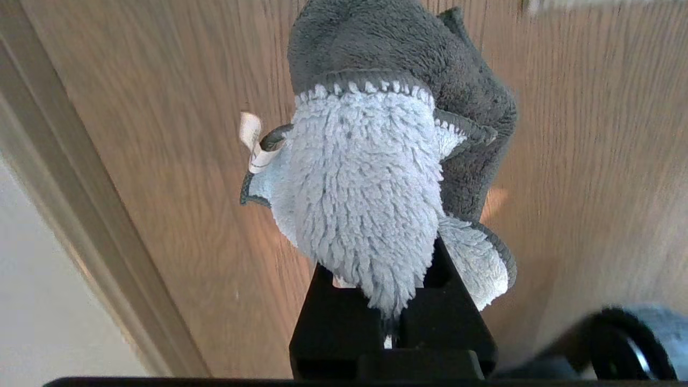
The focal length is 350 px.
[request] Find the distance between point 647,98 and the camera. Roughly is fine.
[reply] 0.32 meters.
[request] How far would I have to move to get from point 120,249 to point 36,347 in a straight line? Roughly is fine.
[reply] 0.11 meters.
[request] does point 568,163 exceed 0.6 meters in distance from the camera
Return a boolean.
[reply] False
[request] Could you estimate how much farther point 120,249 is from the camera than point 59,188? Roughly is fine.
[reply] 0.07 meters.
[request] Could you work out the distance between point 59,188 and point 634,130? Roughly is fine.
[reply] 0.53 meters.
